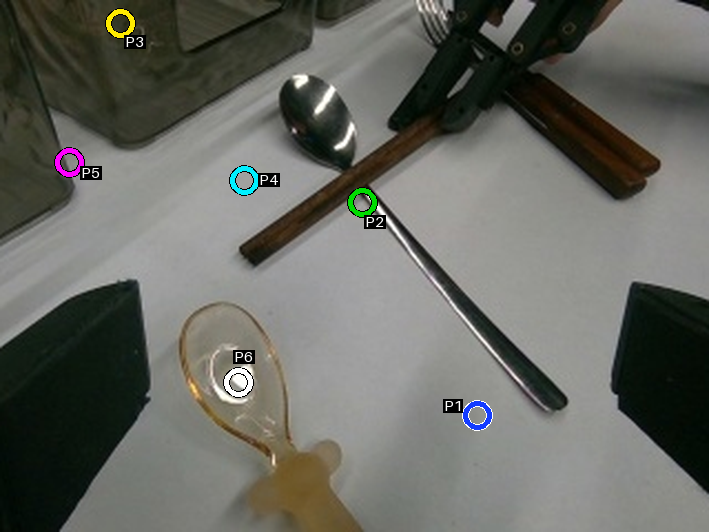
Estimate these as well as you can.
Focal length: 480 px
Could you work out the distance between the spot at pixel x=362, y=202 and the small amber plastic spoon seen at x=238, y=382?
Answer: 9.8 cm.
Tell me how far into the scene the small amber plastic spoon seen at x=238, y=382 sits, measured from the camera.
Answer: 14.8 cm.
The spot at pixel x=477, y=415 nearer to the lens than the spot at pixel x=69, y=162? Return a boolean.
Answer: True
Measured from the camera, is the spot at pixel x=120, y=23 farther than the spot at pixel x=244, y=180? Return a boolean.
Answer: False
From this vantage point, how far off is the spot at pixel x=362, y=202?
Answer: 21.2 cm.
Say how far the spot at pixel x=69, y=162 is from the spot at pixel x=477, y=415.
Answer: 18.9 cm.
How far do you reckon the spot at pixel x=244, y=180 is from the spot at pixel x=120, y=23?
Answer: 7.4 cm.
